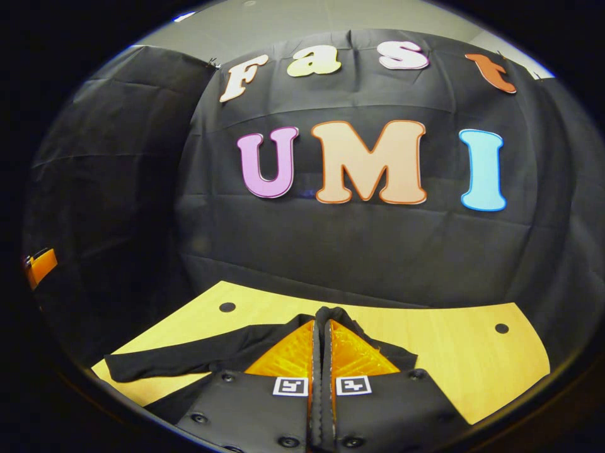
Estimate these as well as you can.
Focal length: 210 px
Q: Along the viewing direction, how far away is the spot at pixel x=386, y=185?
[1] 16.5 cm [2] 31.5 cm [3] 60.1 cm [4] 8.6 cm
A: 3
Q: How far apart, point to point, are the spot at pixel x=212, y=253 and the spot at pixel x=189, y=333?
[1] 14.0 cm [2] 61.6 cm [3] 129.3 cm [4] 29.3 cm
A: 2
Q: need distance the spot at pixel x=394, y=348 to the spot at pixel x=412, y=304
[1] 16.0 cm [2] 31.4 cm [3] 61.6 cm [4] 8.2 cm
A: 2
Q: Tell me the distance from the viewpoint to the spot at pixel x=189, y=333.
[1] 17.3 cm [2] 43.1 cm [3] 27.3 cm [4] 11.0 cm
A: 2
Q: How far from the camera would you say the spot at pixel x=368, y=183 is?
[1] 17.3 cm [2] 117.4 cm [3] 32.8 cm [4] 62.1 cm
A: 4
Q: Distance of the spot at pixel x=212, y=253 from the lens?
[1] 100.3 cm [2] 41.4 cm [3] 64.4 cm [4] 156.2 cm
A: 1
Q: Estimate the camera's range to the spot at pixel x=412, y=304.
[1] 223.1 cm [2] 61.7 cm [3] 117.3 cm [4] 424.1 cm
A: 2
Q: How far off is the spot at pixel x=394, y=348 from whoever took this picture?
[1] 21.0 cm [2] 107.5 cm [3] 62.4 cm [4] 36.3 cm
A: 4
